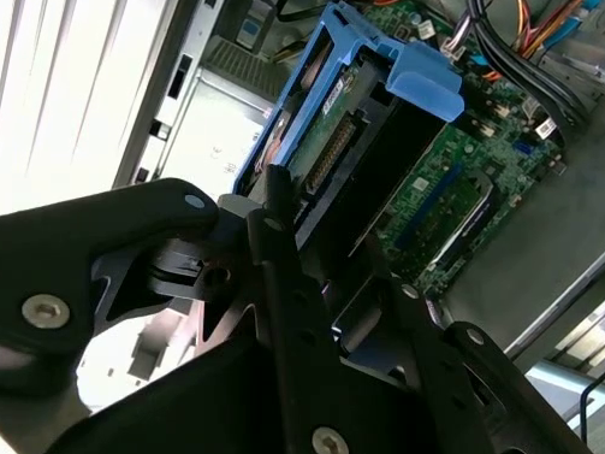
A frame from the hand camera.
**Which of these is closer to the viewer: the disk at (345, 125) or the spot at (271, 30)?**
The disk at (345, 125).

**I need to know: is the spot at (458, 236) over 10 in from the camera? Answer yes or no.**
Yes.

**I need to know: is the spot at (177, 319) over 30 in from the camera? Answer yes or no.**
No.

**Distance from camera to the spot at (67, 110): does it exceed 9.2 in? Answer yes or no.**
Yes.

